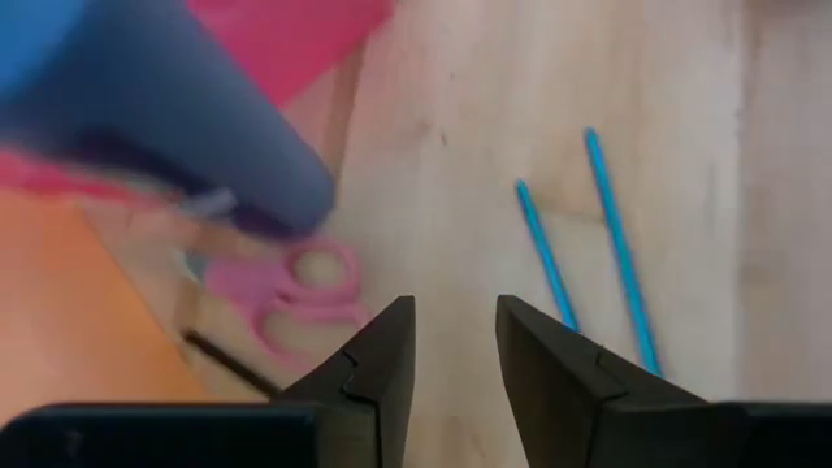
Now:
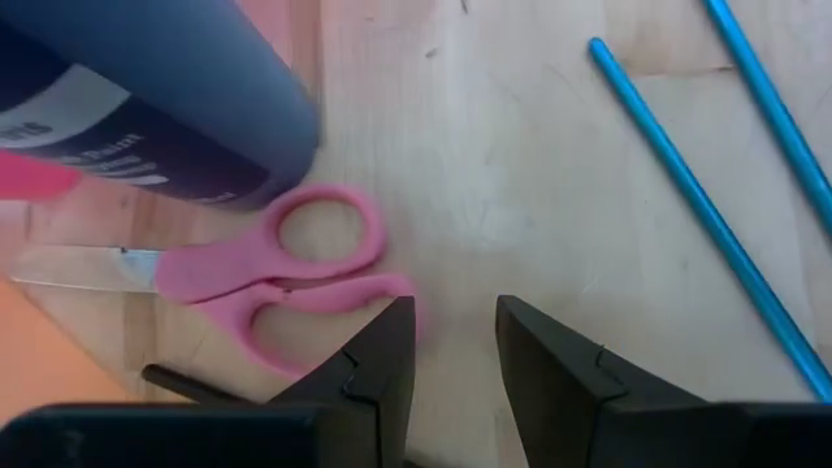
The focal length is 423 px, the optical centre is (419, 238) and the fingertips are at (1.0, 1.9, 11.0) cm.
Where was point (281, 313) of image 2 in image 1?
[284, 318]
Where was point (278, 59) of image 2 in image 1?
[313, 151]
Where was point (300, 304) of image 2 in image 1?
[298, 315]
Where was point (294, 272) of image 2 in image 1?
[297, 292]
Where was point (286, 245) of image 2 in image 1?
[295, 274]
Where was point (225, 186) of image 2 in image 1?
[259, 227]
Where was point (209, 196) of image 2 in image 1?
[248, 231]
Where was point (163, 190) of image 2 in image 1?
[218, 221]
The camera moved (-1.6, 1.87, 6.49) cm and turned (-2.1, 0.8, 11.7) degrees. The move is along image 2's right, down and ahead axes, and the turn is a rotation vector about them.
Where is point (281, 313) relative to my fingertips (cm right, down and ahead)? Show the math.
Same point in image 1: (284, 318)
Lens distortion: small
Corrected for the turn = (284, 318) rotated by (2.1, -0.8, -11.7) degrees = (296, 329)
Parallax in y = 329 - 313 = 16 px
Pixels from centre = 329 - 238 = 91 px
Depth = (focal length × move down - pixels from centre × move ahead) / parallax = (423 × 1.87 - 91 × 6.49) / 16 = (791.01 - 590.59) / 16 = 200.42 / 16 = 12.5 cm
Right of the camera = (x - centre x) × depth / focal length = (281 - 419) × 12.5 / 423 = -4.1 cm
Down from the camera = (y - centre y) × depth / focal length = (313 - 238) × 12.5 / 423 = 2.2 cm
From the fingertips = (right, down, depth) - fingertips = (-4.1, 2.2, 12.5) - (1.0, 1.9, 11.0) = (-5.1, 0.3, 1.5) cm
If I closed now, would that point be between the fingertips? no
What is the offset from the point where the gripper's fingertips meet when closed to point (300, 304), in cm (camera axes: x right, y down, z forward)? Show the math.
Same point in image 1: (298, 315)
Lens distortion: small
Corrected for the turn = (298, 315) rotated by (2.1, -0.8, -11.7) degrees = (309, 323)
Parallax in y = 323 - 304 = 19 px
Pixels from centre = 323 - 238 = 85 px
Depth = (focal length × move down - pixels from centre × move ahead) / parallax = (423 × 1.87 - 85 × 6.49) / 19 = (791.01 - 551.65) / 19 = 239.36 / 19 = 12.6 cm
Right of the camera = (x - centre x) × depth / focal length = (300 - 419) × 12.6 / 423 = -3.5 cm
Down from the camera = (y - centre y) × depth / focal length = (304 - 238) × 12.6 / 423 = 2.0 cm
From the fingertips = (right, down, depth) - fingertips = (-3.5, 2.0, 12.6) - (1.0, 1.9, 11.0) = (-4.5, 0.1, 1.6) cm
If I closed now, would that point be between the fingertips? maybe
